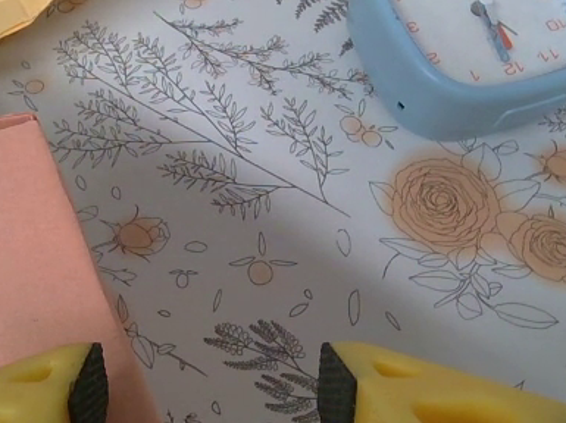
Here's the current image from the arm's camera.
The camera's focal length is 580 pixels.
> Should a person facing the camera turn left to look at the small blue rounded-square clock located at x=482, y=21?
yes
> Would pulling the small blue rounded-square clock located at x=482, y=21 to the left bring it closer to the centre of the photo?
yes
